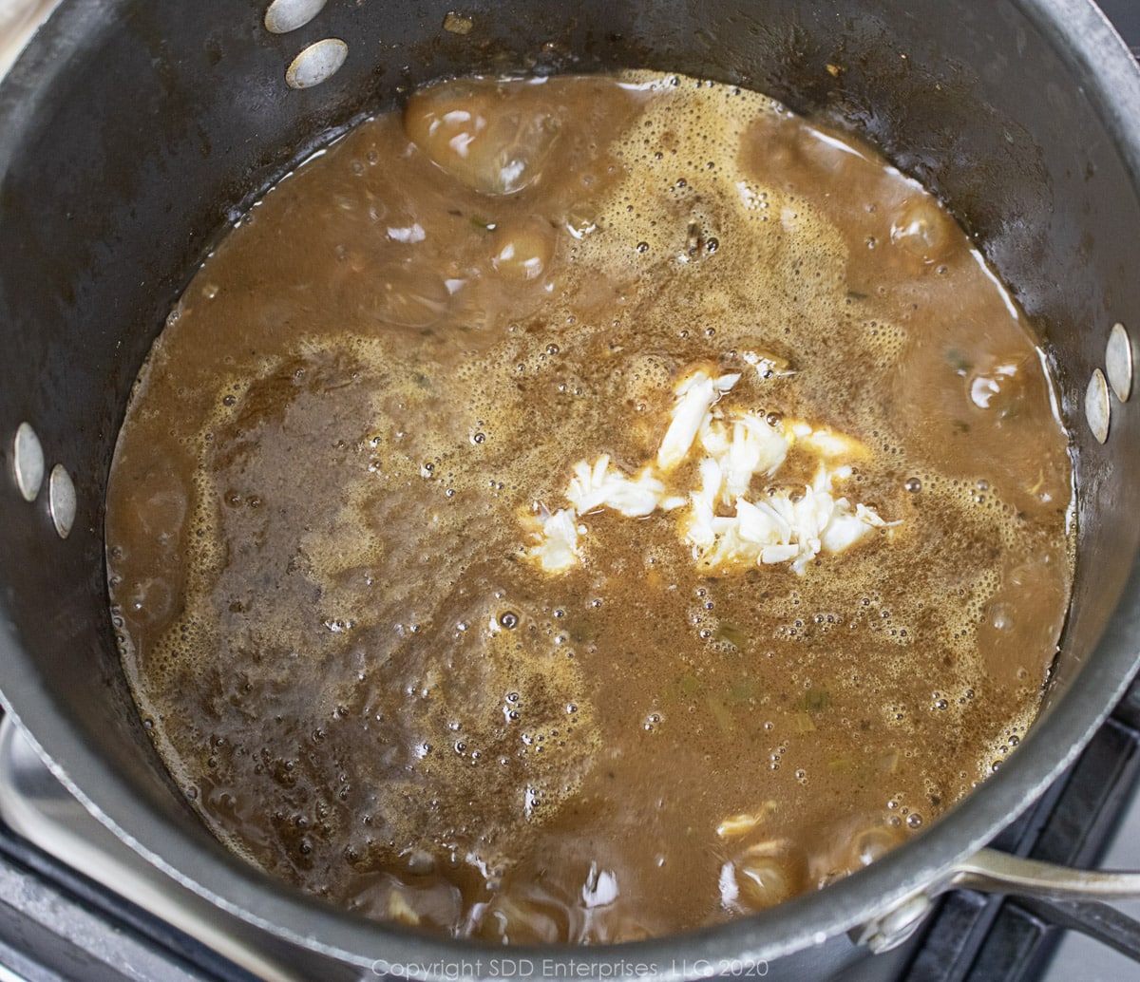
From the viewpoint of this photo, the white crab meat chunk at (691, 415) is 16 inches away.
From the viewpoint of this photo, pixel (49, 406) is 15 inches away.
From the viewpoint of this photo, the metal rivet at (28, 462) is 15 inches away.
From the viewpoint of this photo, the simmering liquid at (585, 512) is 16 inches away.
From the viewpoint of this photo, pixel (541, 475) is 16 inches away.
From the viewpoint of this photo, pixel (619, 199) is 17 inches away.
The picture puts pixel (22, 406) at a depth of 15 inches.
